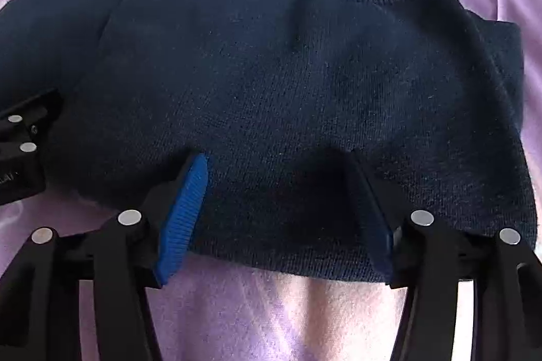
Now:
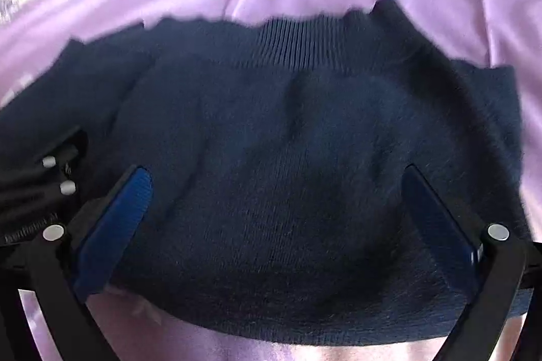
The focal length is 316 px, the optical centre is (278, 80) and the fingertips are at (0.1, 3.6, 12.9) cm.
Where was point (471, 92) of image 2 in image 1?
[477, 36]
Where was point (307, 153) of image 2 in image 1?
[306, 70]
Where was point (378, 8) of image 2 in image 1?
out of view
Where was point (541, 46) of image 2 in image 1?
out of view
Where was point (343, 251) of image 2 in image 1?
[336, 175]
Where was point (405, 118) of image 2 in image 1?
[409, 49]
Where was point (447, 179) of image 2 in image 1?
[450, 114]
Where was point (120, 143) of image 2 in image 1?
[110, 51]
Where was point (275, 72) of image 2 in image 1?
out of view
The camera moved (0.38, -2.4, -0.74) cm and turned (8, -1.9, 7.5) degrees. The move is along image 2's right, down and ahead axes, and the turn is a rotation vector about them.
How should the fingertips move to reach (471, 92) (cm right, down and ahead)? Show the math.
Match in image 1: (477, 36)
Lens distortion: too large to triangulate
Depth by eye ~ 15.6 cm
Right of the camera ~ 11.0 cm
Down from the camera ~ 0.7 cm
Offset = (right, down, depth) - fingertips = (11.0, 0.7, 15.6) - (0.1, 3.6, 12.9) = (10.9, -2.9, 2.7) cm
Between the fingers? no
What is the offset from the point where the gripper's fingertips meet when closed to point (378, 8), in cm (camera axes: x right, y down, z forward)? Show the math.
Match in image 1: out of view, so can't triangulate
Depth by eye ~ 22.5 cm
Right of the camera ~ 7.5 cm
Down from the camera ~ -5.4 cm
Offset = (right, down, depth) - fingertips = (7.5, -5.4, 22.5) - (0.1, 3.6, 12.9) = (7.4, -9.0, 9.6) cm
Between the fingers? no
